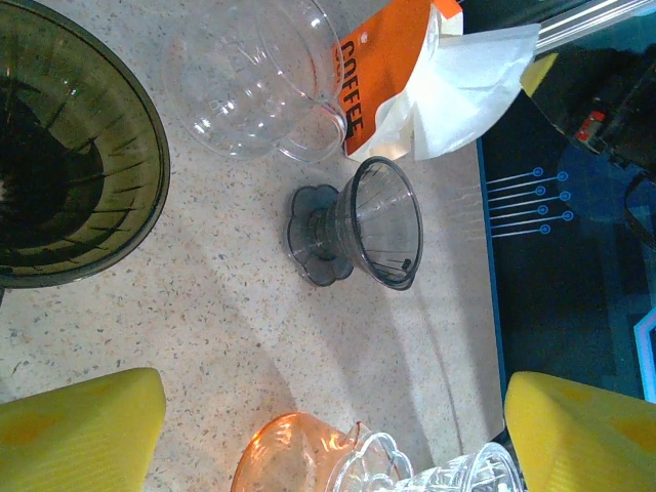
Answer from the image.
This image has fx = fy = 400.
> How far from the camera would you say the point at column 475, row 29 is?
Around 0.750 m.
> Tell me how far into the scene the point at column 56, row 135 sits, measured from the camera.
0.186 m or so.
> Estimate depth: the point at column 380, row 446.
Somewhere near 0.256 m.
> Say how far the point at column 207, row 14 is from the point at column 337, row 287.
Roughly 0.259 m.
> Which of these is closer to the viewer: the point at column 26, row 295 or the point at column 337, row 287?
The point at column 26, row 295 is the nearer one.
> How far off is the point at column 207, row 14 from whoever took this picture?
0.312 m or so.
